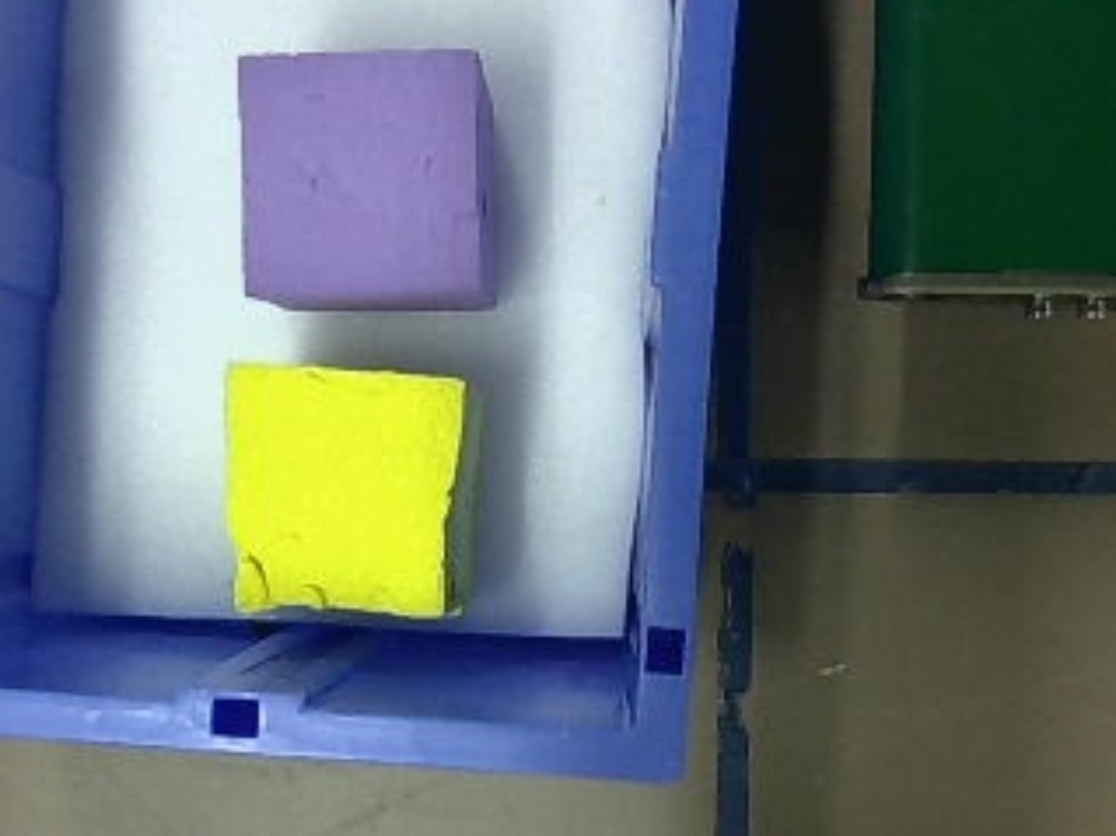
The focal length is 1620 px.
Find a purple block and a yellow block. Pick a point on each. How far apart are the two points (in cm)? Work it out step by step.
Purple block: pixel (365, 176), depth ≈ 41.1 cm
Yellow block: pixel (351, 487), depth ≈ 41.4 cm
Gap in the image plane ≈ 7.9 cm
Depth gap = 41.4 − 41.1 = 0.3 cm
Total distance = √(gap in the image plane² + depth gap²) = √(7.9² + 0.3²) = 7.9 cm
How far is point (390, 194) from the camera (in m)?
0.41
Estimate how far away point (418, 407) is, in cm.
41.0
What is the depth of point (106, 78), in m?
0.47
